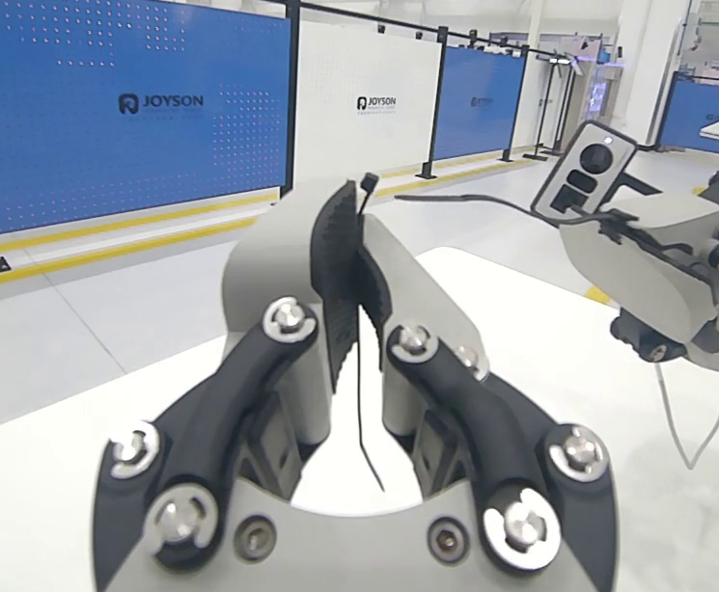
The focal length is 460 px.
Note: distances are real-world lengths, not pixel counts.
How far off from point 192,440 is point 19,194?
6.636 feet

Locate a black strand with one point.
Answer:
[470,198]

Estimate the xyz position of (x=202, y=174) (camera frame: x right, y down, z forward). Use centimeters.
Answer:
(-76.0, -57.9, 215.3)

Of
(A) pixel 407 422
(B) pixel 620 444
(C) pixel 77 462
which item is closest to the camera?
(A) pixel 407 422

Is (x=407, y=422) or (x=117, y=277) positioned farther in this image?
(x=117, y=277)

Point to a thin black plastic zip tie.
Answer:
(359, 389)

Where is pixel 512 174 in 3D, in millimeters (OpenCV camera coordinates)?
(1290, -1008, 3792)

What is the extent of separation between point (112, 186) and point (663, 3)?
4.38 metres

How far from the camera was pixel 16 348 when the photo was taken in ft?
4.46

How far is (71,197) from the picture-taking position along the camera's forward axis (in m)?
1.76

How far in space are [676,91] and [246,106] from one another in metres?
3.89

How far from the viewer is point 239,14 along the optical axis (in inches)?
75.60

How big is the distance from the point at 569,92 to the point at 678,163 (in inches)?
44.64

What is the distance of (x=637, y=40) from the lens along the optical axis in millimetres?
3639

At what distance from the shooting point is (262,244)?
0.10 meters

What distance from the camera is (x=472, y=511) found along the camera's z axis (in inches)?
2.69

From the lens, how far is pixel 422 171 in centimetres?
341.6

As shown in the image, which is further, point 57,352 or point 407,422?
point 57,352

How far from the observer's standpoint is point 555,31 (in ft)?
15.99
